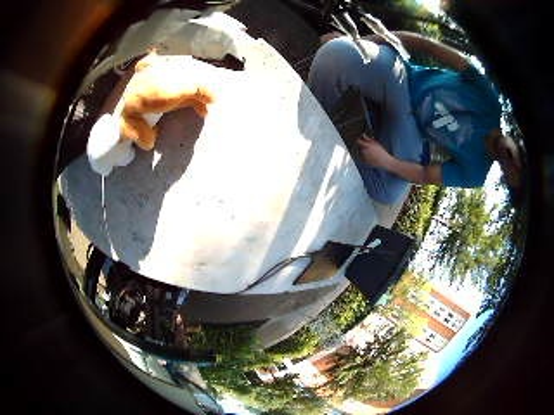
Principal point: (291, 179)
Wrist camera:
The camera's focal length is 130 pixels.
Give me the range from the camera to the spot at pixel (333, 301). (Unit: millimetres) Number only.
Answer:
3301
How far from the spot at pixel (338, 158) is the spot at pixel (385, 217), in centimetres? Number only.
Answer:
292.4
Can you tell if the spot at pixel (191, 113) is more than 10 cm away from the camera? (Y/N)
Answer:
Y.
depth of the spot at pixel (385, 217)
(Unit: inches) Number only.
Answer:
95.5
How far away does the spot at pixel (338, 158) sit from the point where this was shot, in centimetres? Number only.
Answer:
35.9
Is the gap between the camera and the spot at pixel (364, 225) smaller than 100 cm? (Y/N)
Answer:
Y.
